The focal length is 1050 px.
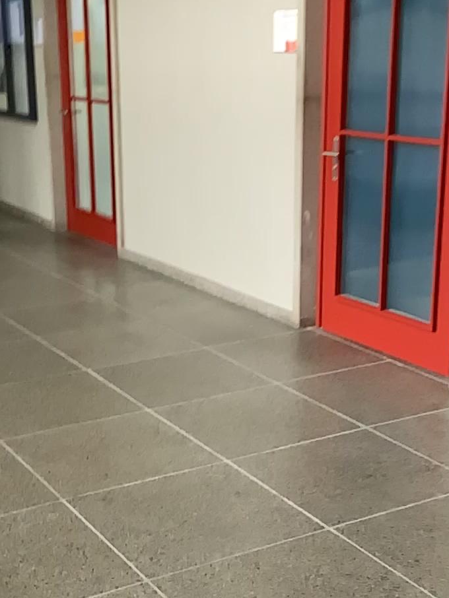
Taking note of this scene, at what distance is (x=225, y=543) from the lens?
3428mm

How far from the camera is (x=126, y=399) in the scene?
4712mm

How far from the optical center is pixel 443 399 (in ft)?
15.5

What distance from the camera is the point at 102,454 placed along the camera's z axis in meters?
4.13

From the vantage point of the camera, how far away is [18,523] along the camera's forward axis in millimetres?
3562

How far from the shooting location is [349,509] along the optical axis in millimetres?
3677

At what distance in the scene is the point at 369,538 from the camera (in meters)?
3.46

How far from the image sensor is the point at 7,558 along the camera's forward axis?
10.9 ft
